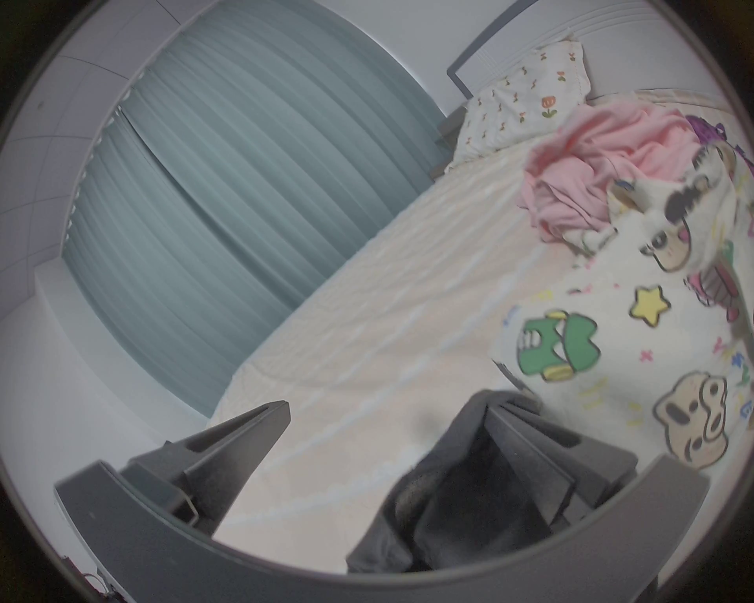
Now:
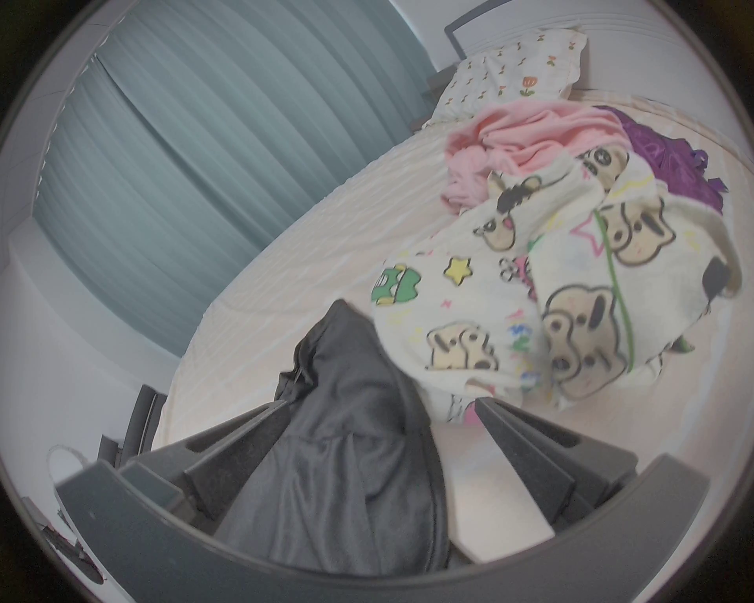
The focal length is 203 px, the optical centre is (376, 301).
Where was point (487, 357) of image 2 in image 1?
moved
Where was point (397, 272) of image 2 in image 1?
[553, 323]
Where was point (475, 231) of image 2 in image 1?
[643, 250]
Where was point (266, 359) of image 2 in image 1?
[320, 452]
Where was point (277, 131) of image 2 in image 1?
[304, 191]
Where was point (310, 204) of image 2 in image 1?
[341, 261]
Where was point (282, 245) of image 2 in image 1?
[319, 303]
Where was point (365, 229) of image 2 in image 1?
[430, 276]
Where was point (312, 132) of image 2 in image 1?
[337, 189]
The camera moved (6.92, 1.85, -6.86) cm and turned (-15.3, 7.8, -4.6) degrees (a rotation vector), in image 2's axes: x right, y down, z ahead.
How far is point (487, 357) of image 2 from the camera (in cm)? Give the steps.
Match in image 1: it moved, so can't triangulate
Estimated depth ~ 9.6 cm
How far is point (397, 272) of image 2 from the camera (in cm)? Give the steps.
Match in image 1: (553, 323)
Lens distortion: too large to triangulate
Estimated depth ~ 17.6 cm
